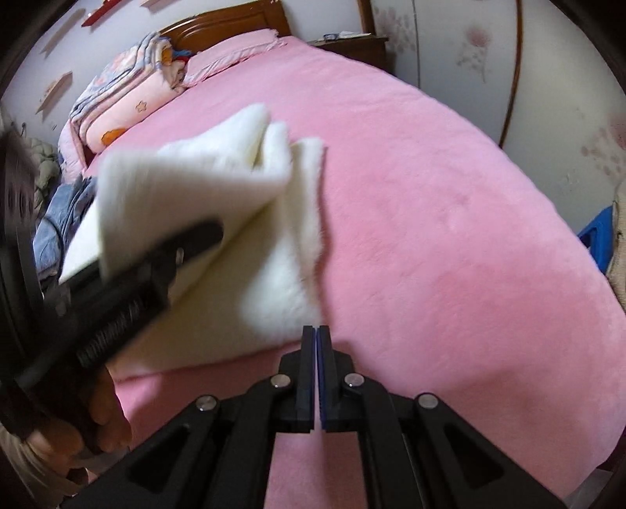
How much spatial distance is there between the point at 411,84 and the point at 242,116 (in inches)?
59.42

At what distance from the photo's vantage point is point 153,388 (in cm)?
14.8

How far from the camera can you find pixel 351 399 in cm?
7.3

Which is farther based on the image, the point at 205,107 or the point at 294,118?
the point at 205,107

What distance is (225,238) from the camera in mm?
156

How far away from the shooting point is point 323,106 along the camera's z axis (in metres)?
0.330

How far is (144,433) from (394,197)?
30.3 centimetres

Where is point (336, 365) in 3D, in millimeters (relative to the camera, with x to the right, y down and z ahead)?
(9, 40, 92)

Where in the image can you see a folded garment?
(218, 203)

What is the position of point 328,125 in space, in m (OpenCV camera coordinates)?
(0.021, -0.197, 0.287)

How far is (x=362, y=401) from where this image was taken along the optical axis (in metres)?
0.069

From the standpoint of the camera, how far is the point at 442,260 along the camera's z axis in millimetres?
155

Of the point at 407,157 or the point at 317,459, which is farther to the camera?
the point at 407,157

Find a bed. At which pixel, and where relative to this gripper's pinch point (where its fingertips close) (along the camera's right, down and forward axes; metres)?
[449,219], offset (0.111, -0.077, 0.041)

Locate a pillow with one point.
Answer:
[231,55]

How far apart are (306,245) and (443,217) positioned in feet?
0.374

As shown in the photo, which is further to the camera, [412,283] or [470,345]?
[412,283]

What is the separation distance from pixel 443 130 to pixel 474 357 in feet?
0.893

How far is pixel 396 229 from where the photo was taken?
17.7cm

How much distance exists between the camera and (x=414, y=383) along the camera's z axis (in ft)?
0.398
